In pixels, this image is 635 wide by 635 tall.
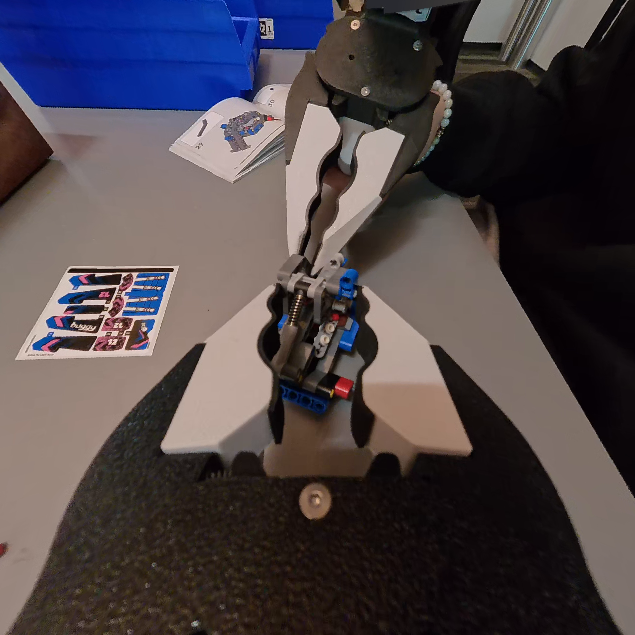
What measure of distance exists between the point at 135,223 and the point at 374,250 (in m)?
0.219

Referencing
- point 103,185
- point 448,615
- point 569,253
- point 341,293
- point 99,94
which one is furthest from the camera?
point 99,94

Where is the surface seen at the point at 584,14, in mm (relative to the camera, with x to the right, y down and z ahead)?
(1994, -2255, 1976)

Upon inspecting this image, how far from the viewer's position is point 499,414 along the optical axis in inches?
2.78

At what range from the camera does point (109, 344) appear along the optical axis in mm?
181

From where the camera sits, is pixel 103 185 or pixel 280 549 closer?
pixel 280 549

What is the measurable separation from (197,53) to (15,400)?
387 millimetres

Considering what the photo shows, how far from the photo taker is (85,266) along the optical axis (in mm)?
215

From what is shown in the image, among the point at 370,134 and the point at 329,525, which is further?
the point at 370,134

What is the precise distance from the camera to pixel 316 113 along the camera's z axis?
0.167 metres

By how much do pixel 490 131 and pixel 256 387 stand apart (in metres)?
0.307

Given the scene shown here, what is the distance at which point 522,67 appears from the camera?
257.0 cm

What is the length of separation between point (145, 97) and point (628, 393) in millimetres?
573

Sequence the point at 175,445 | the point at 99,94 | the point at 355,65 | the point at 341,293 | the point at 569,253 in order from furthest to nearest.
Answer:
the point at 99,94 → the point at 569,253 → the point at 355,65 → the point at 341,293 → the point at 175,445

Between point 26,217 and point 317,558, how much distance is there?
0.353m

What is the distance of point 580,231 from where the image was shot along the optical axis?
228mm

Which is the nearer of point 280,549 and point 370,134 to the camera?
point 280,549

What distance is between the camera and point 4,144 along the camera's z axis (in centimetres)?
24.4

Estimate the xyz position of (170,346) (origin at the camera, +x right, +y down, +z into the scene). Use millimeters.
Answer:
(-99, 19, 182)

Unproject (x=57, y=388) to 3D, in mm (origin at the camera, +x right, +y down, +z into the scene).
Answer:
(-159, 43, 164)

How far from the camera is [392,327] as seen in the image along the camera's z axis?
0.337 ft

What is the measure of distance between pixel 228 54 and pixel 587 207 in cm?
40.6

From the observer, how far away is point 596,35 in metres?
0.587
